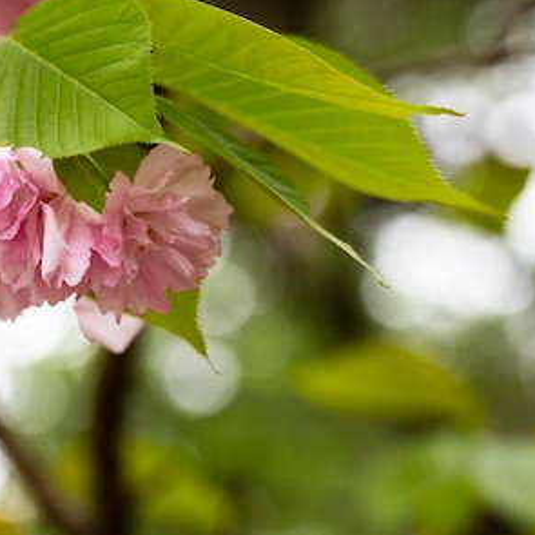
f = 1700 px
[request] the depth at the green leaf at pixel column 298, row 102? (in m) No need to be exact.
[reply] 0.41 m.
[request] When you look at this photo, can you tell me which of the two, the spot at column 8, row 4 or the pink flower bunch at pixel column 4, row 200, is positioned farther away from the camera that took it?
[reply] The spot at column 8, row 4.
[request] Distance of the green leaf cluster at pixel column 209, row 87 from the lens? (in m) No need to be exact.
[reply] 0.41 m.
[request] Depth reading at the spot at column 187, row 213? (in m) No need to be exact.
[reply] 0.39 m.
